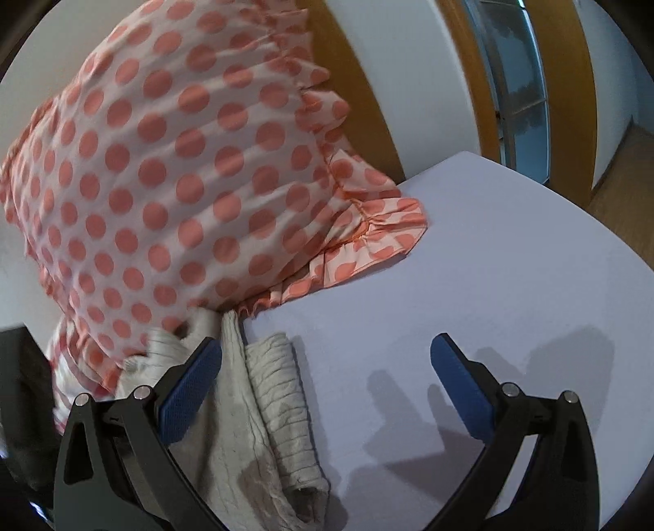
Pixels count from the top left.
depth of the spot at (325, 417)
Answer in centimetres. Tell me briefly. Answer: 15.9 centimeters.
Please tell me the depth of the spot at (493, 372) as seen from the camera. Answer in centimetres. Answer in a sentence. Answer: It's roughly 13.1 centimeters from the lens.
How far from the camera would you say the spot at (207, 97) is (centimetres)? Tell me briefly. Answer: Roughly 16.4 centimeters from the viewpoint.
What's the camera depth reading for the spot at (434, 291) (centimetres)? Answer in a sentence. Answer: I'd say 19.5 centimeters.
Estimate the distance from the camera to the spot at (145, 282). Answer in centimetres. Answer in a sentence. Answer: It's about 21.0 centimeters away.
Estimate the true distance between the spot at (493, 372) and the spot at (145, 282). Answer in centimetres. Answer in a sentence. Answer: They're about 31.4 centimeters apart.
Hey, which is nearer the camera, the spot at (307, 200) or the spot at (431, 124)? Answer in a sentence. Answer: The spot at (307, 200) is in front.
